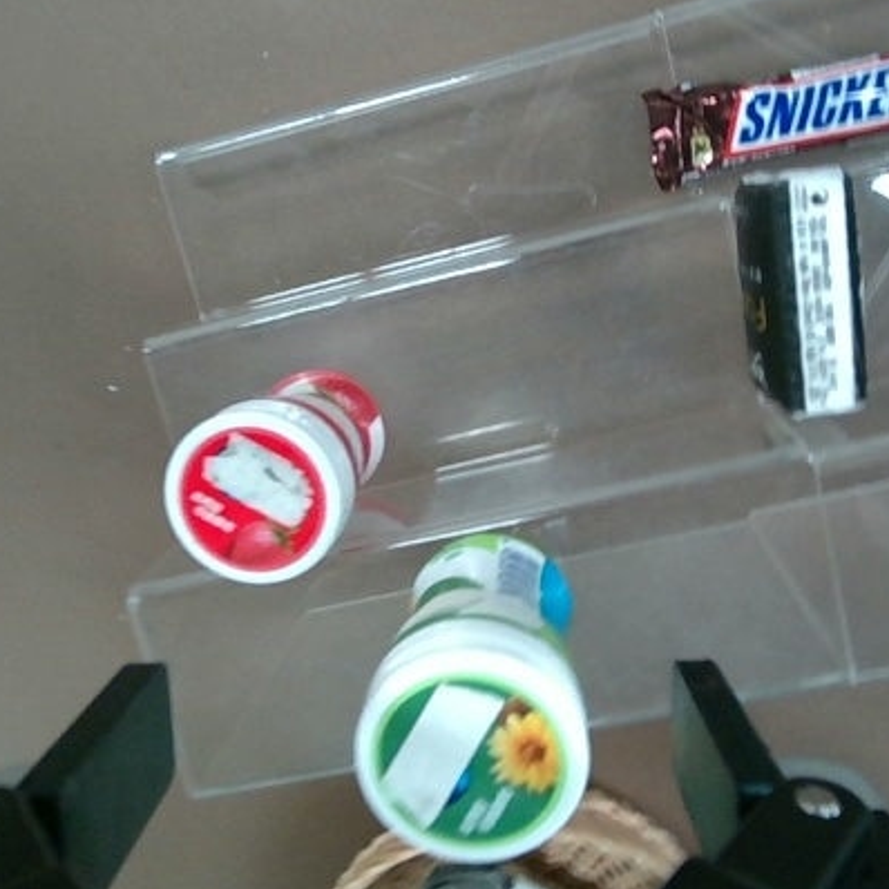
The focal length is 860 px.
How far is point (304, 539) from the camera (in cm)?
26.0
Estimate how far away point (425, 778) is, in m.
0.198
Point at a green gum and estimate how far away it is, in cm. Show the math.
Location: (474, 729)
Opposite edges: (358, 718), (579, 687)
Apparent span = √((579 - 358)² + (718 - 687)²) = 223 px
Actual span ≈ 5.2 cm
Depth = focal length · actual span / apparent span = 860 · 5.2 / 223 = 20.1 cm
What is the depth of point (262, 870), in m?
0.477
